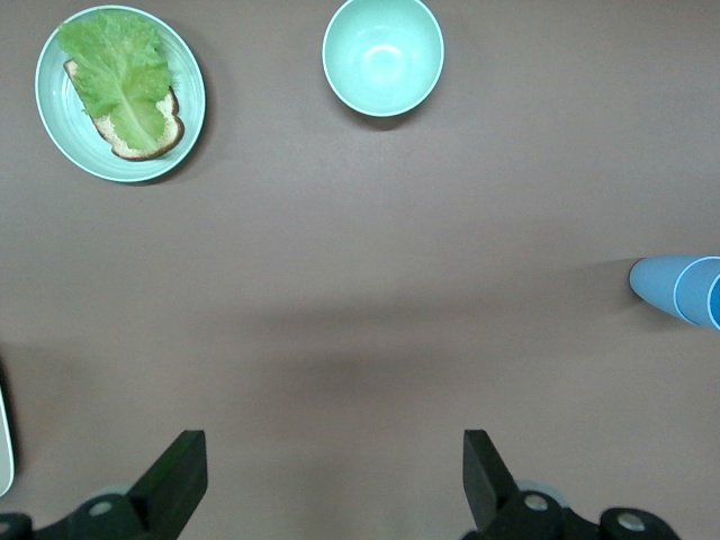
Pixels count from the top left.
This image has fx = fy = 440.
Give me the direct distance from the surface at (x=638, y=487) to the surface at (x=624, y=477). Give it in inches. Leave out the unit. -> 1.0
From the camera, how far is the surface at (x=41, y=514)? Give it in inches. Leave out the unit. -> 24.8
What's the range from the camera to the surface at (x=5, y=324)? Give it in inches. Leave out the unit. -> 23.0
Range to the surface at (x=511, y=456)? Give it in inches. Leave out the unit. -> 24.2
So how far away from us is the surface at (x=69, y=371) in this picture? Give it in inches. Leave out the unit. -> 23.4
